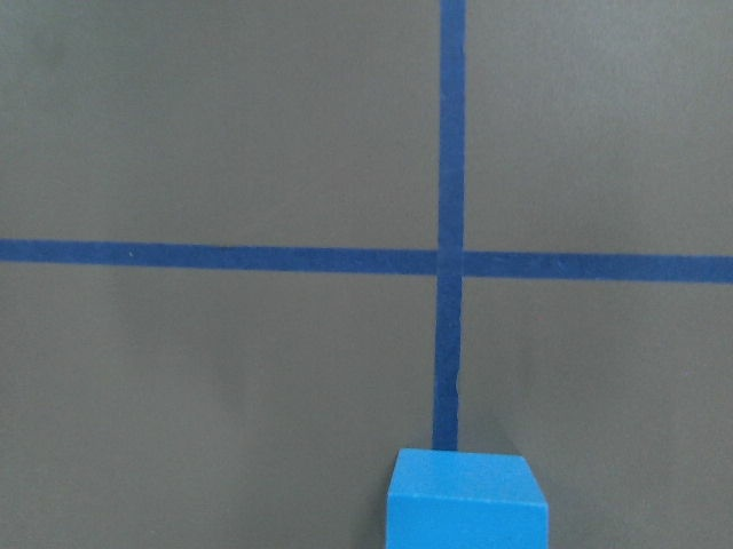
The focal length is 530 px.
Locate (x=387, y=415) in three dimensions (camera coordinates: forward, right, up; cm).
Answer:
(20.4, 0.8, -5.5)

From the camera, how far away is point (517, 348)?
0.198 metres

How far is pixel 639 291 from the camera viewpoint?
0.634 feet

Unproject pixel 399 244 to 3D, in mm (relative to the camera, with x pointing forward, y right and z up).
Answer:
(205, 13, 11)

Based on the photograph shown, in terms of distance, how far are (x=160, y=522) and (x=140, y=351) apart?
0.070 metres

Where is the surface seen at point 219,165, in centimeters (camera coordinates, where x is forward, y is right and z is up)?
(21.6, -6.0, 4.4)

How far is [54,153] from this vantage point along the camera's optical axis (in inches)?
8.88

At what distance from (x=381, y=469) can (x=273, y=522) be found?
49mm

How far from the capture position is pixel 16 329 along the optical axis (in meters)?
0.225

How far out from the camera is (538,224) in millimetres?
199

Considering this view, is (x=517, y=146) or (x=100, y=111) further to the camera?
(x=100, y=111)

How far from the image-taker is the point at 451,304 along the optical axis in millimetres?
202

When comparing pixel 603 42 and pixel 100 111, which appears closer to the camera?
pixel 603 42

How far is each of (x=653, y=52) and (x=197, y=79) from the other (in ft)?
0.582

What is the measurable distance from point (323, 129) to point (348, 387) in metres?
0.102

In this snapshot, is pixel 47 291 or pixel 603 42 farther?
pixel 47 291

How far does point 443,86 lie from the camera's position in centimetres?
20.5

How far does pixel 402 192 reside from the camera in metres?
0.206

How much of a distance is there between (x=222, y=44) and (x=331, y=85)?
50 millimetres

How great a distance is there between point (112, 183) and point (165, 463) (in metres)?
0.118

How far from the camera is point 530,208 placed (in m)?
0.199
